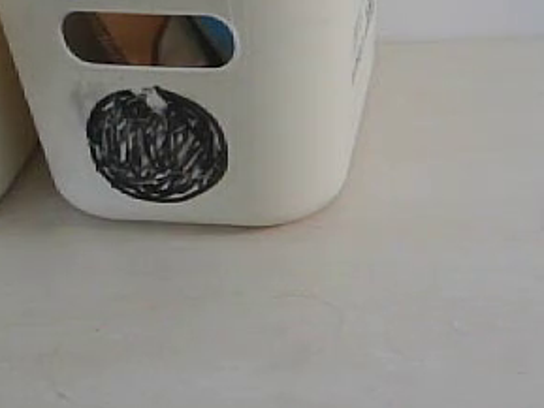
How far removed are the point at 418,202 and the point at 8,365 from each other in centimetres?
21.9

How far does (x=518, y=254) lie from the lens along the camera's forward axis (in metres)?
0.446

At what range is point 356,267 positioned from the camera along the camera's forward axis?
448 millimetres

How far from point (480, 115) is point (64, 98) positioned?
25.6 centimetres

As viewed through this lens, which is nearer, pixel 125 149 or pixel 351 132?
pixel 125 149

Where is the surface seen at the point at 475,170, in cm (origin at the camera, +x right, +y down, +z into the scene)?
(11.5, -1.9, 51.8)

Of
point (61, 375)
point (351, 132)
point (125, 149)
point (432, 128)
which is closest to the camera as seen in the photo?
point (61, 375)

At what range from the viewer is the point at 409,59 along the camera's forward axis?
65.1cm

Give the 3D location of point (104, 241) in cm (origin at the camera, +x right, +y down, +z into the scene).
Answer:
(-8.4, 1.9, 48.5)

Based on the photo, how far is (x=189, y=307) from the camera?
1.419ft

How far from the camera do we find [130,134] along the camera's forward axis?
453mm

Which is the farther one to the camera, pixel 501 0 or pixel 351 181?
pixel 501 0

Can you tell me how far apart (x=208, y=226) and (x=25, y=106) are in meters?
0.125

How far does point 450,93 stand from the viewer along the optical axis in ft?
1.975

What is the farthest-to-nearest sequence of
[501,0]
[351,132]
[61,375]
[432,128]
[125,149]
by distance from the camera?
[501,0] > [432,128] > [351,132] > [125,149] > [61,375]

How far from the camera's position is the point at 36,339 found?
42.4 cm

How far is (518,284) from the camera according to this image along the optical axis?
0.426 metres

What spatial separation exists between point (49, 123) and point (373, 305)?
0.179 metres

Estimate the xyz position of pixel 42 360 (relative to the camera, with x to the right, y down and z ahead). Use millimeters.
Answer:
(-97, 67, 411)

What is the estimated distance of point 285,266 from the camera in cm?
45.4

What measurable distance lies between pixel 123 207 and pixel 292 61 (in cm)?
12.4

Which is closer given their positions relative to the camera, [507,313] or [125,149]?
[507,313]
